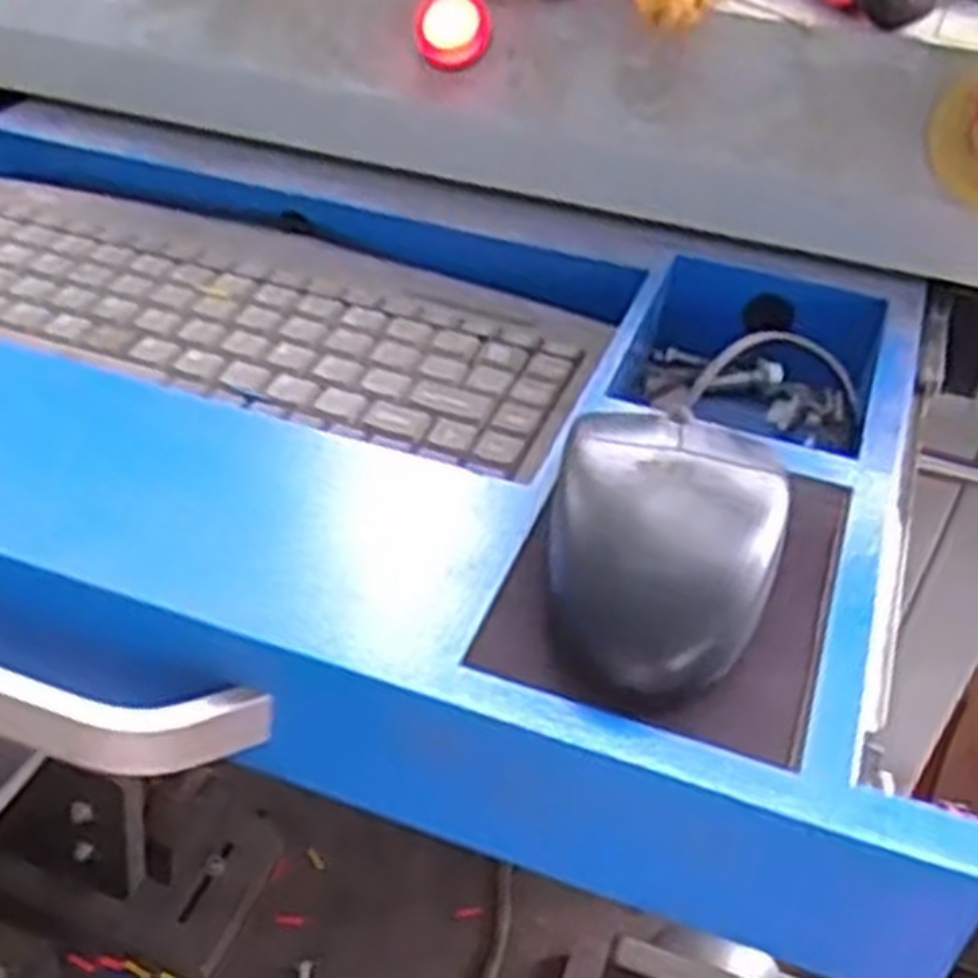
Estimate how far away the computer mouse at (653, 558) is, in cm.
32.1
